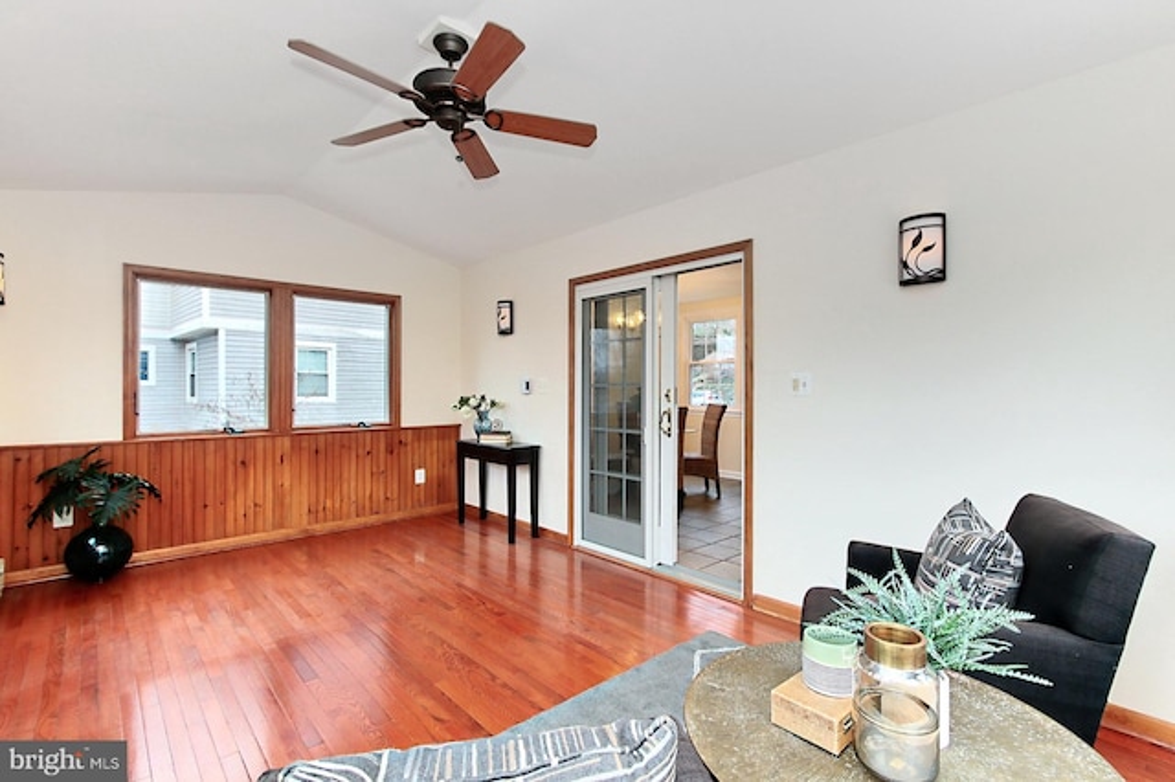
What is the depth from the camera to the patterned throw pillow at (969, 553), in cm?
155.2
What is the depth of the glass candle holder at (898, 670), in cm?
98.0
